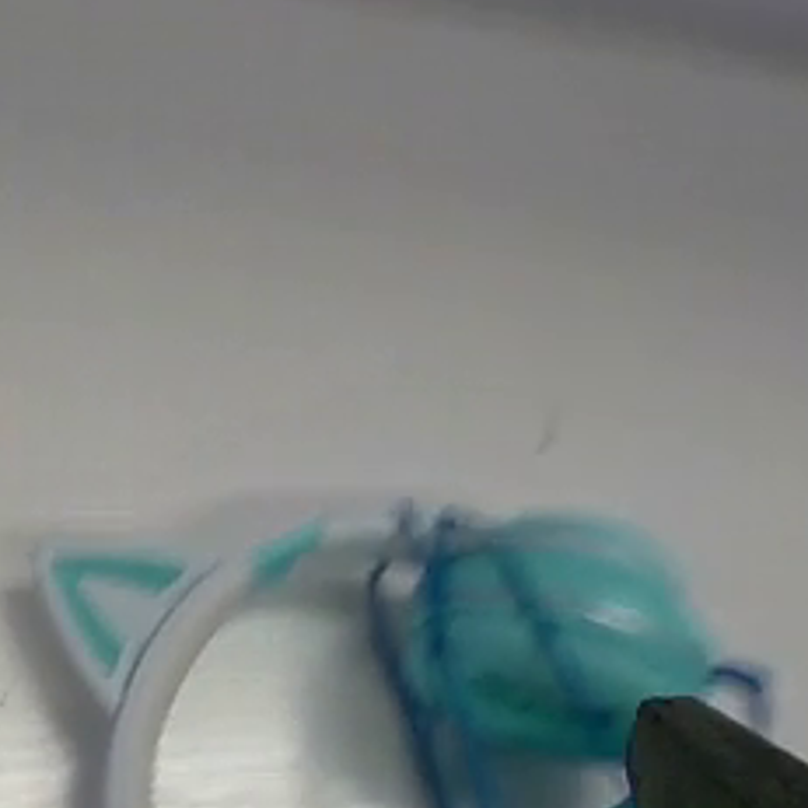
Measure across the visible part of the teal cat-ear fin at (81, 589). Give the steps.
True size ≈ 3.9 cm
Endpoints: (37, 562), (147, 630)
Apparent size = √((147 − 37)² + (630 − 562)²) = 129 px
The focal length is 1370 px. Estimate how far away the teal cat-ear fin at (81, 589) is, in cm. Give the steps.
Depth = focal length × true size ÷ apparent size = 1370 × 3.9 ÷ 129 = 41.4 cm
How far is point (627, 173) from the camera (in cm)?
58.7
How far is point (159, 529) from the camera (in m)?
0.432
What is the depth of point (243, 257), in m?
0.490
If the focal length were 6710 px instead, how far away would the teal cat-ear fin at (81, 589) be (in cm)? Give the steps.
Depth = focal length × true size ÷ apparent size = 6710 × 3.9 ÷ 129 = 202.9 cm
